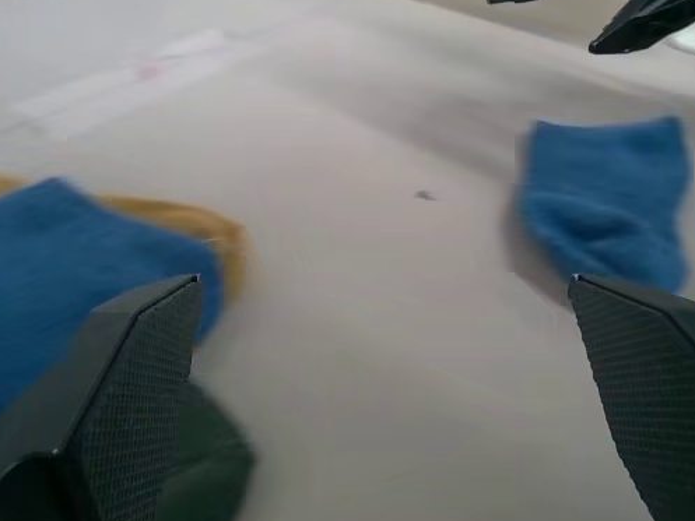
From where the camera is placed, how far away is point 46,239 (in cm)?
18.7

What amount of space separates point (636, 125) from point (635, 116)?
2.3 centimetres

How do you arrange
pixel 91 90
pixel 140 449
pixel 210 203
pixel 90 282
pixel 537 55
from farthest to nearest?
1. pixel 537 55
2. pixel 91 90
3. pixel 210 203
4. pixel 90 282
5. pixel 140 449

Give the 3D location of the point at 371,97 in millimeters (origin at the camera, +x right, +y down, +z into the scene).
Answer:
(14, -101, 336)

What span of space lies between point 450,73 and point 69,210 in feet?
0.87

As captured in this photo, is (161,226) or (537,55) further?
(537,55)

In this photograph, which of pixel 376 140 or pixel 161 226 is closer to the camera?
pixel 161 226

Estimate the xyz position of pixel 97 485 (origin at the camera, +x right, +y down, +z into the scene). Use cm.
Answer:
(-2.8, 2.5, 6.0)

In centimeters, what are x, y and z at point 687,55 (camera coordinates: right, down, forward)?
(26.6, -16.2, 42.8)

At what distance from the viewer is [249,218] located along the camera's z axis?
24.1 centimetres

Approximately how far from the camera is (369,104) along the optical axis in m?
0.33

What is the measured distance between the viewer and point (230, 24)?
40.8 cm

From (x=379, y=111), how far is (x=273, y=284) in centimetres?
15.5

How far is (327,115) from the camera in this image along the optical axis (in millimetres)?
317

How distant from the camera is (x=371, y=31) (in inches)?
16.31

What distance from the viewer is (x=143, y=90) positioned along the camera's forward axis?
0.33 m

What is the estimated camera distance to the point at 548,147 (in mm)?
299

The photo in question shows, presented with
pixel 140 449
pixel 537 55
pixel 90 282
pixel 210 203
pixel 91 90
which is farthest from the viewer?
pixel 537 55

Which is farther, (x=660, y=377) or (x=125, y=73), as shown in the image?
(x=125, y=73)

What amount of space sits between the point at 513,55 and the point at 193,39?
23.1cm

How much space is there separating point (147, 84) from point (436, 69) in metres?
0.19

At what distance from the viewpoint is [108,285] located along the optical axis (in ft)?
0.59
